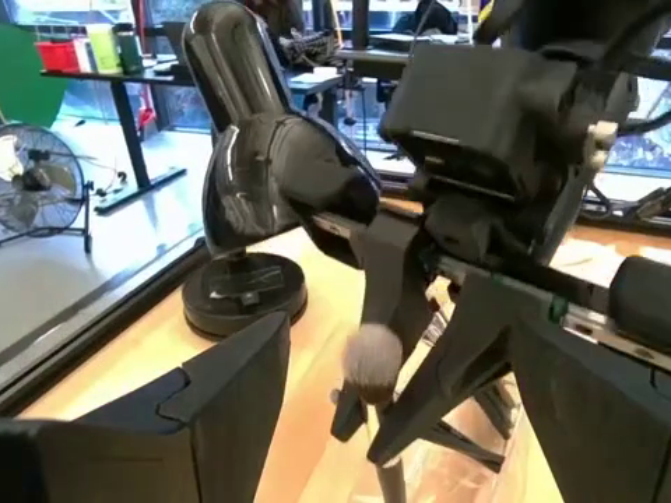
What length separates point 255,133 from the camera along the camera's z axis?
11.92 inches

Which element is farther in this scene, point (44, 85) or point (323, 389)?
point (44, 85)

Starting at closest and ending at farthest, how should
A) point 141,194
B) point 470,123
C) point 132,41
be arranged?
1. point 470,123
2. point 132,41
3. point 141,194

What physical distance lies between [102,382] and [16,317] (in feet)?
6.574

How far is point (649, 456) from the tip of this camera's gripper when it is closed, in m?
0.056

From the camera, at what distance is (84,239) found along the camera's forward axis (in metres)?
2.645

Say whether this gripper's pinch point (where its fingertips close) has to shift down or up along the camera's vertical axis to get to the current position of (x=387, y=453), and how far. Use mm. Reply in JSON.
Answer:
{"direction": "down", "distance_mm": 57}

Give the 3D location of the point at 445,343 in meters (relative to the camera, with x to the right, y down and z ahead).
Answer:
(0.040, 0.034, 0.164)

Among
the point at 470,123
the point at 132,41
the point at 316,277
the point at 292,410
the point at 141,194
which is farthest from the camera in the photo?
the point at 141,194

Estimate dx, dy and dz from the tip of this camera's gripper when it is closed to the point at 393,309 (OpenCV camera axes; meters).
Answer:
(0.007, 0.003, 0.069)

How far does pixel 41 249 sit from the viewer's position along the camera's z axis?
8.383 ft

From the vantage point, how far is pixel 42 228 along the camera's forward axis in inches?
104.85

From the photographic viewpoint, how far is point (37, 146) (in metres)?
2.569

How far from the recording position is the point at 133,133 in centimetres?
304.3

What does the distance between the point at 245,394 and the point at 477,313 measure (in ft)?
0.342

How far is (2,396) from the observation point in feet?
1.240

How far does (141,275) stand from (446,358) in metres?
0.447

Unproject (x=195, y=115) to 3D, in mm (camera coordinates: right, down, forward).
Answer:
(-1176, -1148, 3889)

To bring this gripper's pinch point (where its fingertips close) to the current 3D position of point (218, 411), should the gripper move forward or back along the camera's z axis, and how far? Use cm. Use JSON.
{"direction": "back", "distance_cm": 4.1}

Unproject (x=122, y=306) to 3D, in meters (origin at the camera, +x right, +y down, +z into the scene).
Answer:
(-0.220, 0.057, 0.481)

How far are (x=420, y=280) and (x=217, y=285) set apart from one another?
0.326m

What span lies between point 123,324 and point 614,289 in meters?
0.457

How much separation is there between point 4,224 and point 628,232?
3001 millimetres

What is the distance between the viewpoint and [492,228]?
0.568 ft

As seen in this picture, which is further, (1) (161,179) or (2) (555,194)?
(1) (161,179)

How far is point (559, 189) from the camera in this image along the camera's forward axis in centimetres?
16.8
